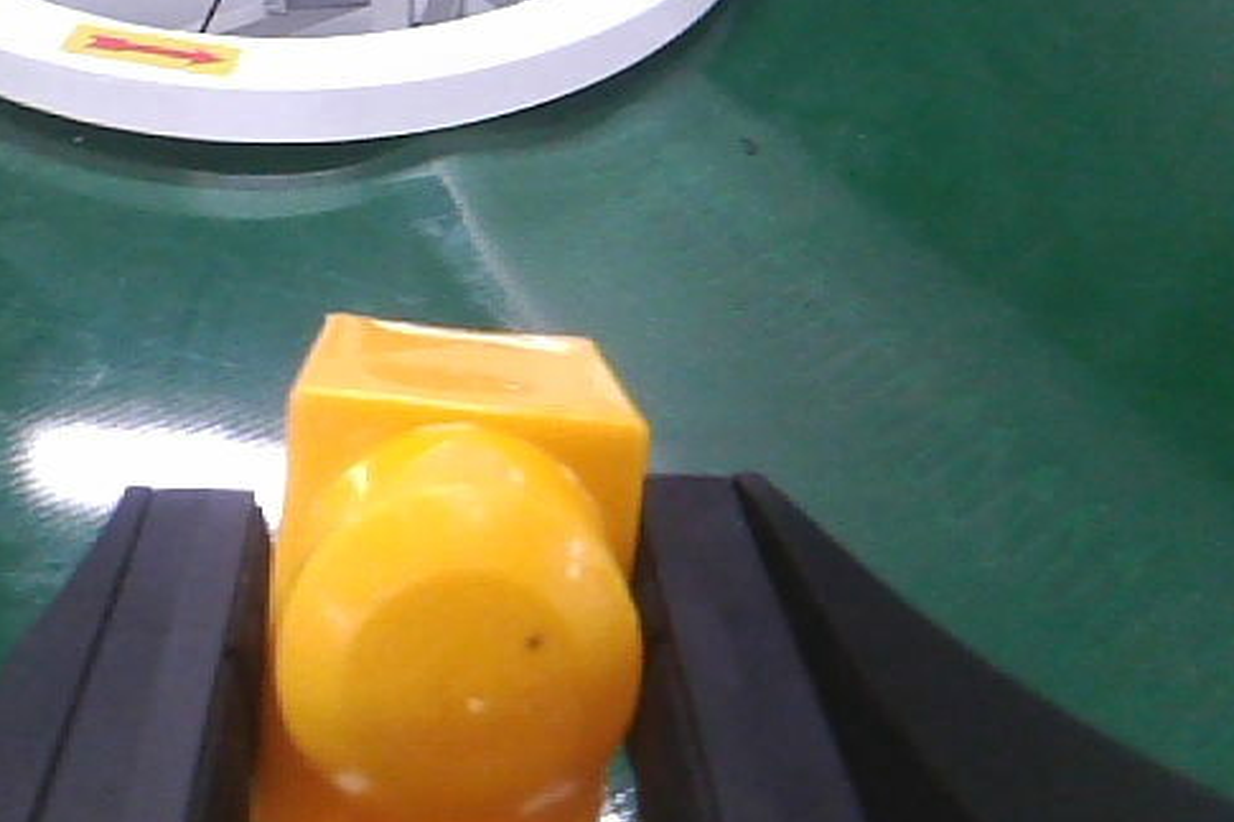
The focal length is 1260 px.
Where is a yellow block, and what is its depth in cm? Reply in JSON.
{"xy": [456, 632], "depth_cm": 9.4}
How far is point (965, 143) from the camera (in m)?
0.619
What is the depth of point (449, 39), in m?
0.597
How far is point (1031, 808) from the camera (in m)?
0.071
